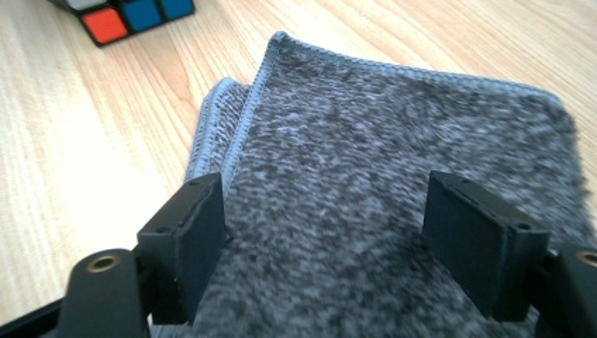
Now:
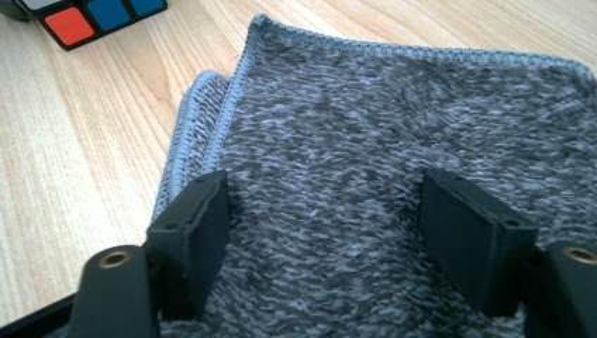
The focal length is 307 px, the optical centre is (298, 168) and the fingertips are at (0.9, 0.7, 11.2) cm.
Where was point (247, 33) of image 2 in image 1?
[265, 45]
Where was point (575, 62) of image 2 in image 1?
[548, 93]
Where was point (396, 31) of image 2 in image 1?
[399, 49]
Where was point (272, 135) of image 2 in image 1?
[287, 141]
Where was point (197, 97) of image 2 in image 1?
[219, 103]
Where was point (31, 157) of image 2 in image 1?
[60, 147]
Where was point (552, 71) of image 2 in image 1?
[529, 99]
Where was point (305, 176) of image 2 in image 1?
[316, 179]
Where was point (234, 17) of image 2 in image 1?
[250, 25]
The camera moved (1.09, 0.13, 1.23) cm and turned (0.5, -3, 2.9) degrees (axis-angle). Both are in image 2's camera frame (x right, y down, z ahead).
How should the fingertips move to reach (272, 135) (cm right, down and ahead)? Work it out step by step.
Same point in image 1: (287, 141)
Lens distortion: small
With the camera's turn undone = (287, 141) rotated by (-0.5, 3, -2.9) degrees = (302, 144)
Shift in x = 302 − 272 = 30 px
Pixels from centre = 302 − 298 = 4 px
Depth = (focal length × move right − pixels from centre × move ahead) / shift = (307 × 1.09 − 4 × 1.23) / 30 = (334.63 − 4.92) / 30 = 329.71 / 30 = 11.0 cm
Right of the camera = (x − centre x) × depth / focal length = (272 − 298) × 11.0 / 307 = -0.9 cm
Down from the camera = (y − centre y) × depth / focal length = (135 − 168) × 11.0 / 307 = -1.2 cm
Offset = (right, down, depth) − fingertips = (-0.9, -1.2, 11.0) − (0.9, 0.7, 11.2) = (-1.8, -1.9, -0.2) cm
Between the fingers? no
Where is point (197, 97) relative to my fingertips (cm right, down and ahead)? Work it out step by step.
Same point in image 1: (219, 103)
Lens distortion: small
With the camera's turn undone = (219, 103) rotated by (-0.5, 3, -2.9) degrees = (233, 110)
Shift in x = 233 − 197 = 36 px
Pixels from centre = 233 − 298 = -65 px
Depth = (focal length × move right − pixels from centre × move ahead) / shift = (307 × 1.09 − (-65) × 1.23) / 36 = (334.63 − (-79.95)) / 36 = 414.58 / 36 = 11.5 cm
Right of the camera = (x − centre x) × depth / focal length = (197 − 298) × 11.5 / 307 = -3.8 cm
Down from the camera = (y − centre y) × depth / focal length = (97 − 168) × 11.5 / 307 = -2.7 cm
Offset = (right, down, depth) − fingertips = (-3.8, -2.7, 11.5) − (0.9, 0.7, 11.2) = (-4.7, -3.4, 0.3) cm
Between the fingers? no
